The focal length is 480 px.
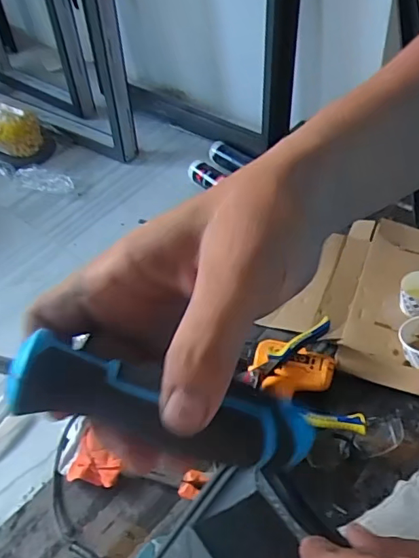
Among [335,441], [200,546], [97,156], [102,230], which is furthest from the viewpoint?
[97,156]

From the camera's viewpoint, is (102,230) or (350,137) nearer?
(350,137)

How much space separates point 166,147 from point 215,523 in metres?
1.062

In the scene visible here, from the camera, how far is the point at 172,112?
4.012 ft

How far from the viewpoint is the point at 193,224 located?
0.176 metres

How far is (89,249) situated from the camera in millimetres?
1012

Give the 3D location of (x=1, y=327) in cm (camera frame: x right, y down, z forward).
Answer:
(-37.2, 8.8, 89.1)

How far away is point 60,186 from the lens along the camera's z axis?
3.673 ft

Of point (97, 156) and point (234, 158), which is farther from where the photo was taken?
point (97, 156)

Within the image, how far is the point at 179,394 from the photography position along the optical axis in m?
0.159

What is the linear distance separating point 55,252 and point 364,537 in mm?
919

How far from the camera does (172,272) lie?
17.6cm

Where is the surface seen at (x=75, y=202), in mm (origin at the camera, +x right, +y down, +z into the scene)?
(-296, -169, 1096)

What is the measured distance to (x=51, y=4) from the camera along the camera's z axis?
3.933ft

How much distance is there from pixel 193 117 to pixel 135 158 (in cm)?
18.1

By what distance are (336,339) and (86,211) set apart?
2.021 feet

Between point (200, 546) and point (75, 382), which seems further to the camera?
point (200, 546)

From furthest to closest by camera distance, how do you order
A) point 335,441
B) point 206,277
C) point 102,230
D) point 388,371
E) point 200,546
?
1. point 102,230
2. point 388,371
3. point 335,441
4. point 200,546
5. point 206,277

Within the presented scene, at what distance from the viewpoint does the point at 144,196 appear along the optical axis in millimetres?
1072

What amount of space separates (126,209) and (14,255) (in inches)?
9.78

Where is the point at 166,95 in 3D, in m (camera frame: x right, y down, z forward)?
(-0.111, -0.473, 1.274)

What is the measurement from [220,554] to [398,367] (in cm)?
59.2

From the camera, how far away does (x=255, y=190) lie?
0.171 m
